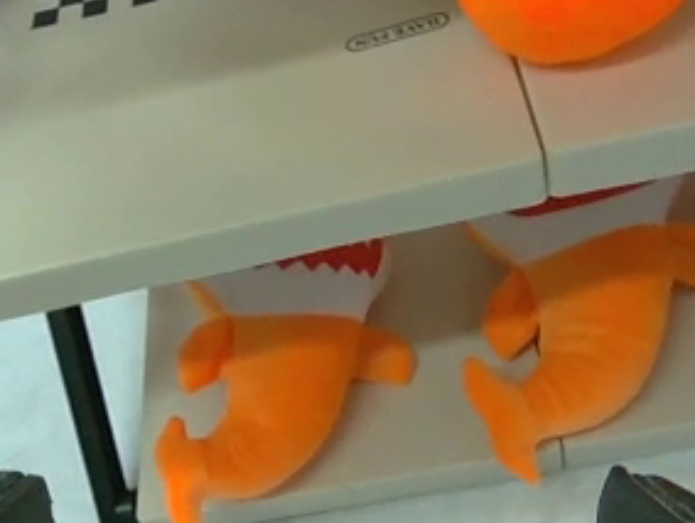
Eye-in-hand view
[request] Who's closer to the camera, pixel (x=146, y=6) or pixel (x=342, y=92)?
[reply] Pixel (x=342, y=92)
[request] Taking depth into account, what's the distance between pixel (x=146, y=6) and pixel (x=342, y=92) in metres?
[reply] ~0.126 meters
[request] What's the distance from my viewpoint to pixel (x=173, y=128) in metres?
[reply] ~0.385 meters
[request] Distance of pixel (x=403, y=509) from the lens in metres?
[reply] ~0.505 meters
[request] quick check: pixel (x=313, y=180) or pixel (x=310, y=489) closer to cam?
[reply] Pixel (x=313, y=180)
